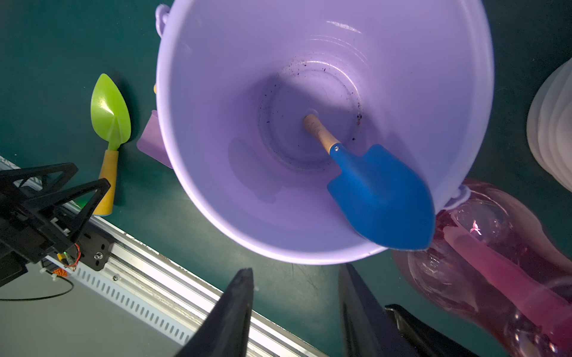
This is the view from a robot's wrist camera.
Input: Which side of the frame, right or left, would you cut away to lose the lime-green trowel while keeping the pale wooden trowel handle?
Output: Left.
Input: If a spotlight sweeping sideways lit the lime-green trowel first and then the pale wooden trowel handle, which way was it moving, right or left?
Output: Right.
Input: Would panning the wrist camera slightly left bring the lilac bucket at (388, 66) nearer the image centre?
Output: No.
